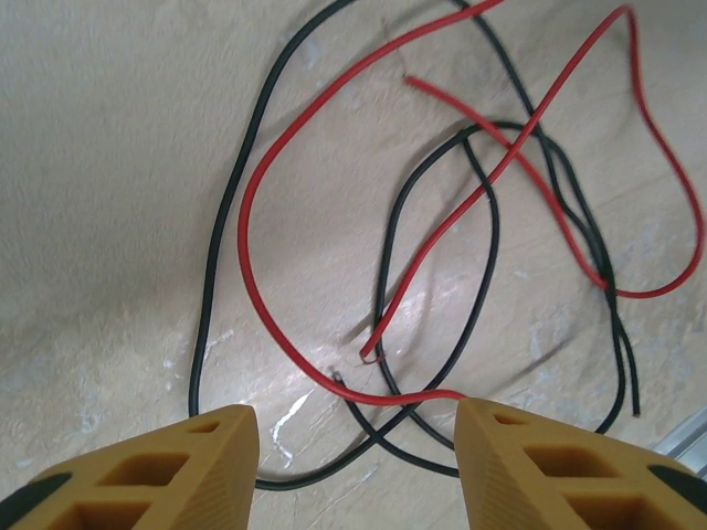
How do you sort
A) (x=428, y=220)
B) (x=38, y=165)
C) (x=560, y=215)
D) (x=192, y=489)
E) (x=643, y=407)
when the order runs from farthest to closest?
1. (x=643, y=407)
2. (x=560, y=215)
3. (x=428, y=220)
4. (x=38, y=165)
5. (x=192, y=489)

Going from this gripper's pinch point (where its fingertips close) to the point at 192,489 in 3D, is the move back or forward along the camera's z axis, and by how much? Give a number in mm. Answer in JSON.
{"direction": "back", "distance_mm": 33}

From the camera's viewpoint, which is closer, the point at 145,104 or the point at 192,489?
the point at 192,489

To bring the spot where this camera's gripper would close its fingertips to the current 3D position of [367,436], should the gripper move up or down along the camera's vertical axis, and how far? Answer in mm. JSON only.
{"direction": "down", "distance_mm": 38}

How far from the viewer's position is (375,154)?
163 mm

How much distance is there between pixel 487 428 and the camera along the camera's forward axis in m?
0.075

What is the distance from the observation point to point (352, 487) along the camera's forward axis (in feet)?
0.589

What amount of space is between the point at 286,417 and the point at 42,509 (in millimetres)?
112

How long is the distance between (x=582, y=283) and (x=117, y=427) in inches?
8.22

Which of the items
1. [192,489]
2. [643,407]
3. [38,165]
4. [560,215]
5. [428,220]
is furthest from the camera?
[643,407]

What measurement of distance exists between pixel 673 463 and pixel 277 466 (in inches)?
5.39

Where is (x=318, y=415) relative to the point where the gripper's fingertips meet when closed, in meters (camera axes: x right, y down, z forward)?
(-0.013, 0.026, 0.076)

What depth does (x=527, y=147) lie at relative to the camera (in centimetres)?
18.7

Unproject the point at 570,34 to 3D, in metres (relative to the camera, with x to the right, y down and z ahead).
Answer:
(0.097, -0.100, 0.187)

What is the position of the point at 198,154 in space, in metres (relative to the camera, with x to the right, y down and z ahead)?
(-0.050, -0.036, 0.141)

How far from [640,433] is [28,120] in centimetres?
31.5

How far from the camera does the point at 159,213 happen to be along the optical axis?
0.458ft

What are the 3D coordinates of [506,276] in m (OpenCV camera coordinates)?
(0.071, 0.006, 0.193)

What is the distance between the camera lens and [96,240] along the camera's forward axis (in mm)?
134

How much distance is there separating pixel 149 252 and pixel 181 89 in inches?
2.10

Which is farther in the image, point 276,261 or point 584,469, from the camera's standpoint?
point 276,261

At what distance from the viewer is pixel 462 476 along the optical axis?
0.089m

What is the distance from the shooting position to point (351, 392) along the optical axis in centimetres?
16.2

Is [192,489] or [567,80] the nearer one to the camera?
[192,489]

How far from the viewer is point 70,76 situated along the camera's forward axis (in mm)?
126

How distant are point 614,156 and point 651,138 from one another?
0.026 metres

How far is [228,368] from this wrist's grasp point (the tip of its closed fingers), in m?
0.075
